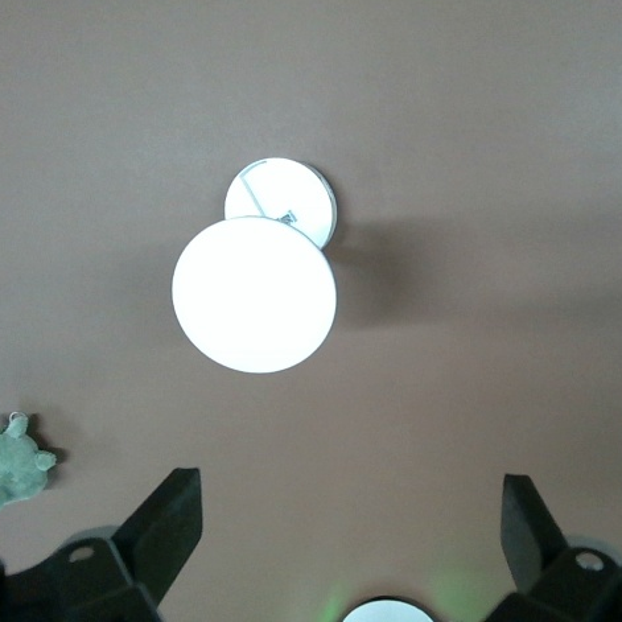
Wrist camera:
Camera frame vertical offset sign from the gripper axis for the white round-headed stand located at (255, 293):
Up
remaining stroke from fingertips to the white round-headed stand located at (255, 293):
8.3 inches
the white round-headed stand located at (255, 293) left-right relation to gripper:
Left
